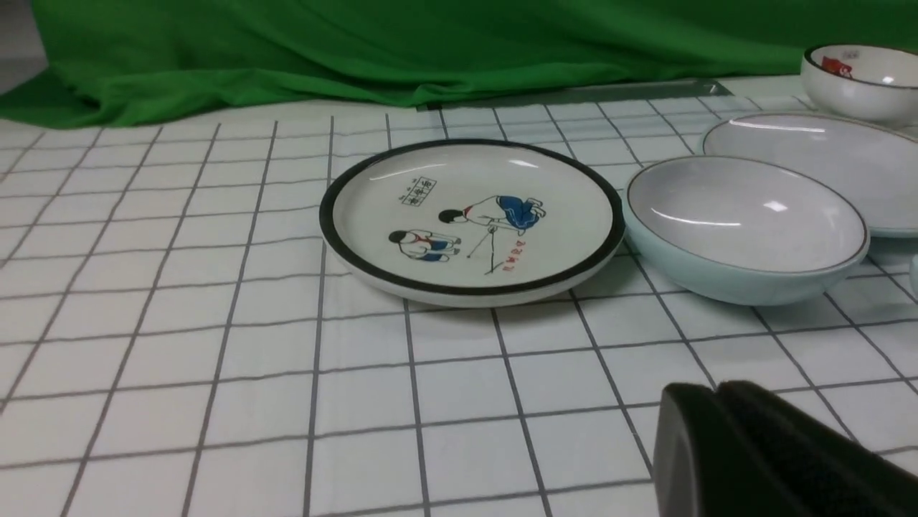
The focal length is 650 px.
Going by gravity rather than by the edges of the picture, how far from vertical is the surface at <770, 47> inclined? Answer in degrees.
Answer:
20°
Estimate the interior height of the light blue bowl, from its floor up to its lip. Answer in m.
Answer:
0.039 m
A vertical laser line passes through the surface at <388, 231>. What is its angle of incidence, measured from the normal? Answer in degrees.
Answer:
2°
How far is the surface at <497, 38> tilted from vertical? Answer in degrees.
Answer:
2°
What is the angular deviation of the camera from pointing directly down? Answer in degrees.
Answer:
54°
